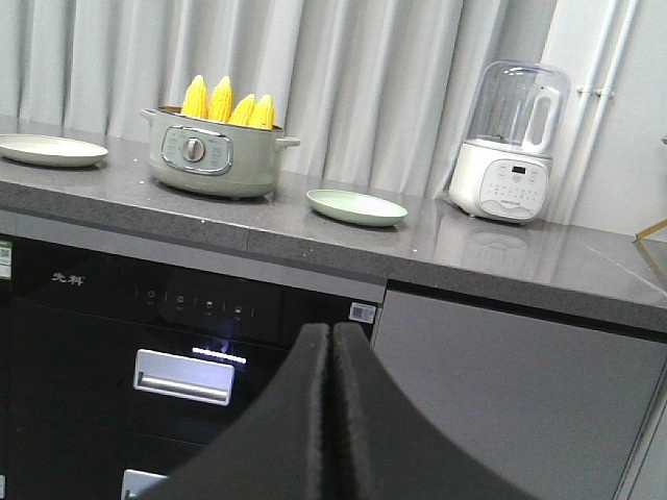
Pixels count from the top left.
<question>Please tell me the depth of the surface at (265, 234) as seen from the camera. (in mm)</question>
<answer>792 millimeters</answer>
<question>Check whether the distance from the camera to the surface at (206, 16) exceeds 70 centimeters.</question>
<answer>yes</answer>
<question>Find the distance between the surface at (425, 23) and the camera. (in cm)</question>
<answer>131.3 centimeters</answer>
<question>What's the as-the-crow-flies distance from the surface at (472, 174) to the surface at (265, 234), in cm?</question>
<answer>61.8 centimeters</answer>
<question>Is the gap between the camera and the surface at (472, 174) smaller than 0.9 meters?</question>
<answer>no</answer>
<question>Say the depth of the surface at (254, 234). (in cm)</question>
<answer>79.2 centimeters</answer>
